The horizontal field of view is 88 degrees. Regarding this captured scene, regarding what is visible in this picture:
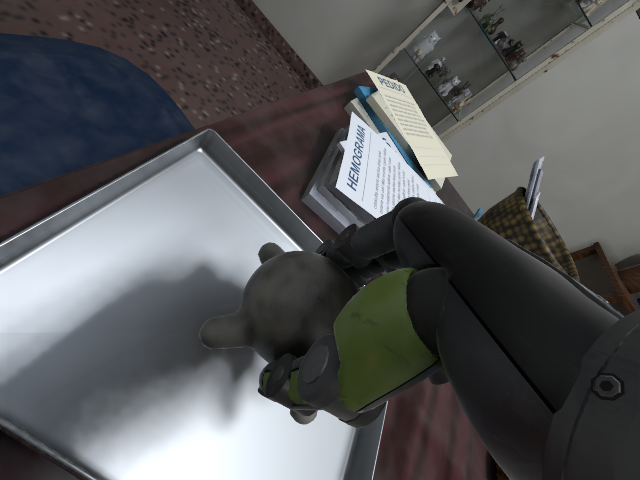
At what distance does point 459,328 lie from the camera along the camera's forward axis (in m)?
0.072

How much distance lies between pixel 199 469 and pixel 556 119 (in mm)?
2212

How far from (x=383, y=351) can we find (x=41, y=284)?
17.1 cm

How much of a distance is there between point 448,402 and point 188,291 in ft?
0.961

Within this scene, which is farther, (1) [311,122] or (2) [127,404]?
(1) [311,122]

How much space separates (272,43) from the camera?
79.83 inches

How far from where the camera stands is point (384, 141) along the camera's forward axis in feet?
1.397

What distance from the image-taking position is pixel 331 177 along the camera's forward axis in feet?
1.103

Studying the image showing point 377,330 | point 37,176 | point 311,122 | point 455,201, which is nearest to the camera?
point 377,330

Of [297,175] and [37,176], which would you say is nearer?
[297,175]

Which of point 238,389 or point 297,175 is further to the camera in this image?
point 297,175

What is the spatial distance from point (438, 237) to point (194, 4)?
6.857ft

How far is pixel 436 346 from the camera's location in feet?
0.276

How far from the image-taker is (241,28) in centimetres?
187.7

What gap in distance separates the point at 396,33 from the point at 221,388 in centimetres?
204.8

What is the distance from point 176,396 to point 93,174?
14.2 cm

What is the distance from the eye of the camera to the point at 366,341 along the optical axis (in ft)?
0.294

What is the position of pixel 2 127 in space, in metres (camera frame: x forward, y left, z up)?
(0.437, 0.422, 0.150)

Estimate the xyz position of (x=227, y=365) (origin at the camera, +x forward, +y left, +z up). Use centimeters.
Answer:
(20.5, 5.8, -7.8)

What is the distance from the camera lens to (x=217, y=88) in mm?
1509

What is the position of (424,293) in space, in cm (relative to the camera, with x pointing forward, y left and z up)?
(8.5, -2.7, -1.4)

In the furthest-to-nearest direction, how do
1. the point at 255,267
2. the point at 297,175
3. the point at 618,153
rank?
the point at 618,153
the point at 297,175
the point at 255,267

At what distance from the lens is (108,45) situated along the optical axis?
1.205m
